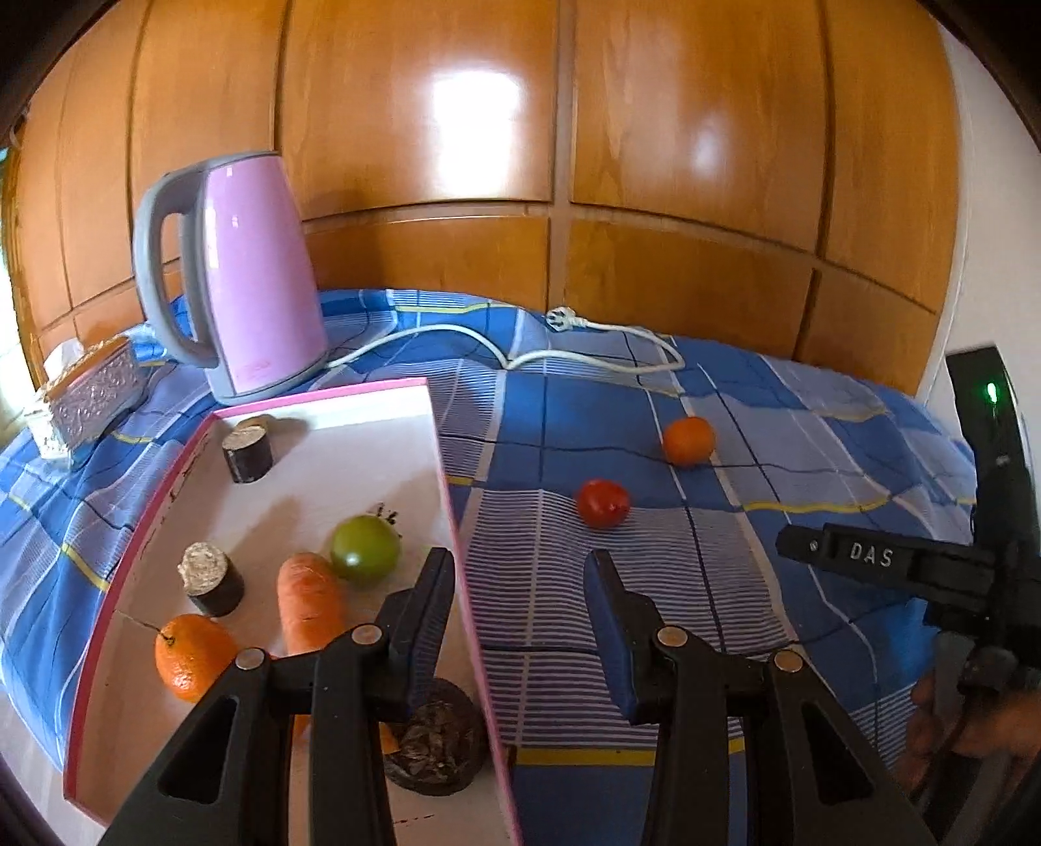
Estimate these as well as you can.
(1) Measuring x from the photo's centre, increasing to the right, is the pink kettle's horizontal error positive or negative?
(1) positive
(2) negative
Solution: (2)
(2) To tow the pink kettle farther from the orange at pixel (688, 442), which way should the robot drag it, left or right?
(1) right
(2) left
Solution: (2)
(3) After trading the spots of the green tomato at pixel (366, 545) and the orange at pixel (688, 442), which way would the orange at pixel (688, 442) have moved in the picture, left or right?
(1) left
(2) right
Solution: (1)
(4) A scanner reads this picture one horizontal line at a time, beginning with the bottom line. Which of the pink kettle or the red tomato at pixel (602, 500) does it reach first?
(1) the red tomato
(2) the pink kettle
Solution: (1)
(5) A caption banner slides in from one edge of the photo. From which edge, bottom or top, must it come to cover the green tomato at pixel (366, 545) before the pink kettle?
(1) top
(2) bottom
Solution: (2)
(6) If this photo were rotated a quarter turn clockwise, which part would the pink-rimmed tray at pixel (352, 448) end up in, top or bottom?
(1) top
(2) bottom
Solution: (1)
